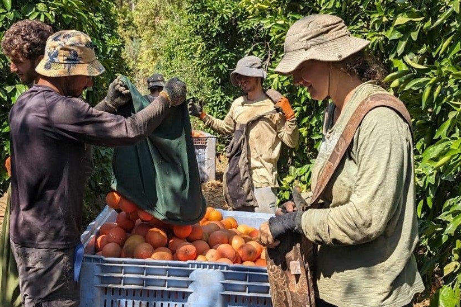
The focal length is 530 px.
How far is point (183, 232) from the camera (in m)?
2.848
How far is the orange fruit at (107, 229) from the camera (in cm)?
284.8
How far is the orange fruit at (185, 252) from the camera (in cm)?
269.7
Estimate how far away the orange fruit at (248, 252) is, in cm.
274.6
